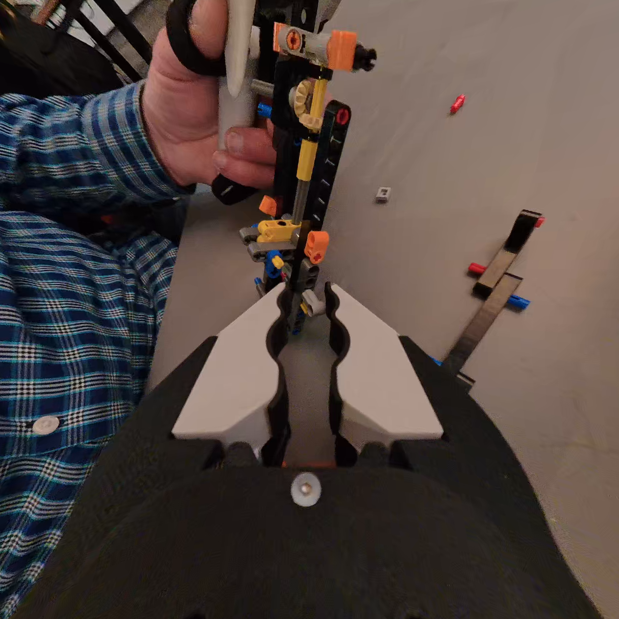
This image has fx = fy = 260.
What depth does the camera see point x=447, y=206 at? Roughly is fine. Say it as you would aloud. sixteen centimetres
Of the two, point x=342, y=51 and point x=156, y=131, which is closest to the camera? point x=342, y=51
What's the z-distance of point x=512, y=446 from the camera? Roughly is fine. Say it as you would aloud. twelve centimetres
How far off is point x=53, y=78 from point x=393, y=148? Roughly is fine. Say it as you would aloud. one hundred forty-six centimetres
Could you figure out which of point x=393, y=148 and point x=53, y=78 is farther away? point x=53, y=78
Point x=267, y=13 from point x=447, y=206, distance? Roughly is fine. Say it as you would aloud. fifteen centimetres
How far from the camera would you say point x=267, y=13 is? Roughly is fine. Say it as you would aloud. fourteen centimetres
